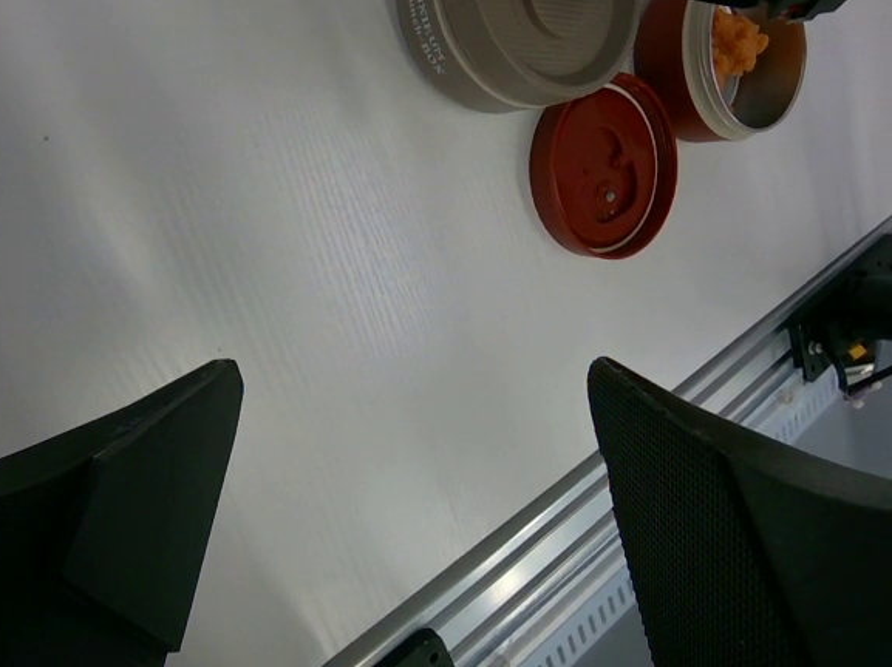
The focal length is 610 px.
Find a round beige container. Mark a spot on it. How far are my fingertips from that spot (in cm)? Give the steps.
Where the fingertips would meet: at (409, 375), depth ≈ 14.9 cm
Round beige container: at (498, 27), depth ≈ 27.5 cm
Forward = object depth − fingertip depth = 27.5 − 14.9 = 12.6 cm
Right of the fingertips ≈ 4.2 cm
Down from the fingertips ≈ -14.3 cm
Distance = √(forward² + right² + down²) = √(12.6² + 4.2² + (-14.3)²) = 19.5 cm
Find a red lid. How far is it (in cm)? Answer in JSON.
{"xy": [605, 158], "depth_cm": 39.2}
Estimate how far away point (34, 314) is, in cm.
24.4
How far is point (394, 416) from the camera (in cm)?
33.8
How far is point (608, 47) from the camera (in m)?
0.309
